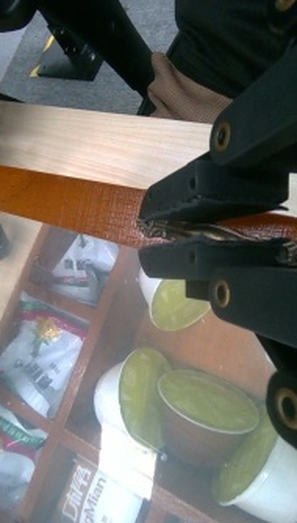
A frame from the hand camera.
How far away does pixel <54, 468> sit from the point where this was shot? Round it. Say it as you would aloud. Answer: Seventeen centimetres.
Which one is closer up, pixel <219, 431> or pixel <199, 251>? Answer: Pixel <199, 251>.
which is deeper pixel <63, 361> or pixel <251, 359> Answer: Pixel <63, 361>.
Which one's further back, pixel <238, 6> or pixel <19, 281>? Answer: Pixel <238, 6>.
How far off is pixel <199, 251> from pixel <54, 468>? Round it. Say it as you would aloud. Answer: Sixteen centimetres.
